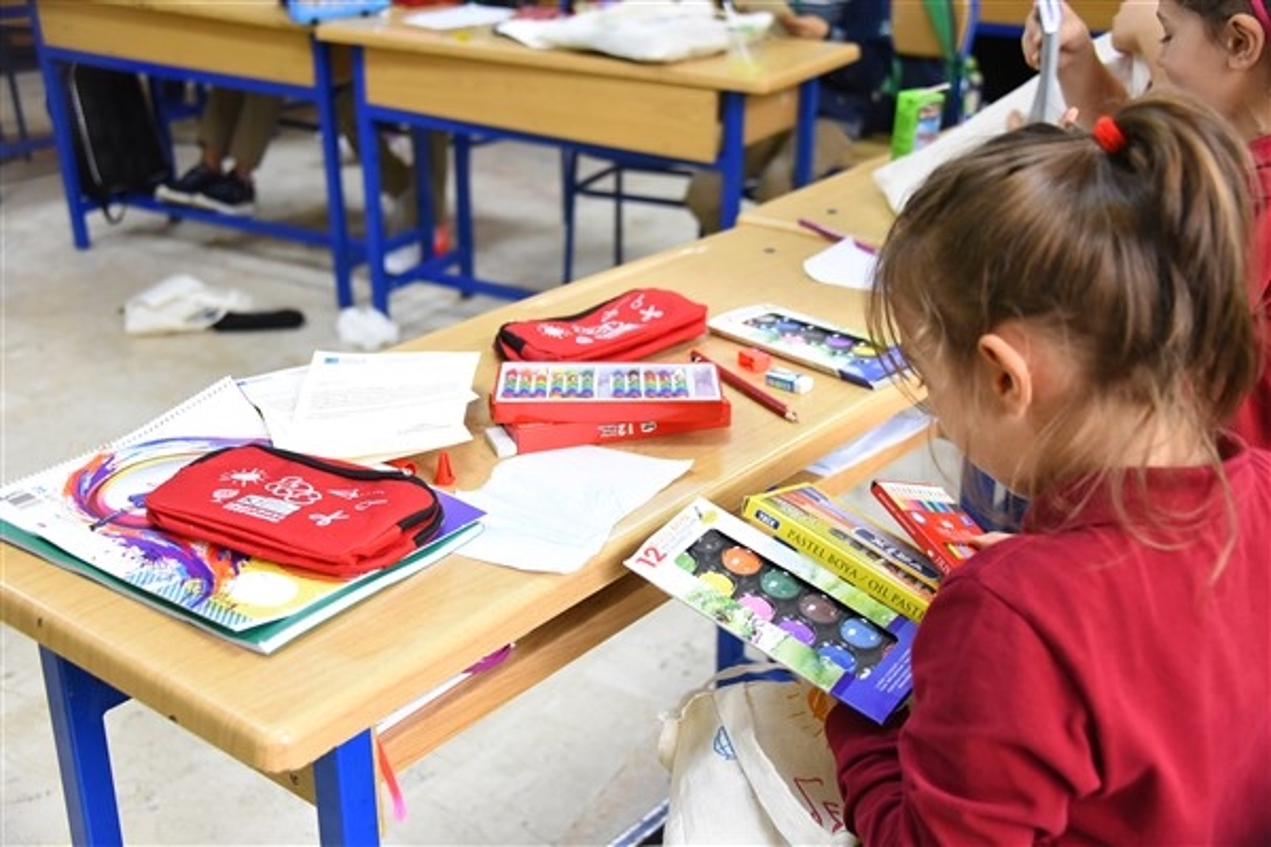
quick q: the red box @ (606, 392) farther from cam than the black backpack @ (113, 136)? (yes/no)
no

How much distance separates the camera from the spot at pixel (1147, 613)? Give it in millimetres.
~1215mm

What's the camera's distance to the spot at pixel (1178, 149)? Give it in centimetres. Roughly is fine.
~119cm

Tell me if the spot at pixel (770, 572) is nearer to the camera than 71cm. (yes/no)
no

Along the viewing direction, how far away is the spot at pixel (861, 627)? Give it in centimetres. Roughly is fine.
~147cm

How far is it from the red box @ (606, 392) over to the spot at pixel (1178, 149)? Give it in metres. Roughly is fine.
~0.60m

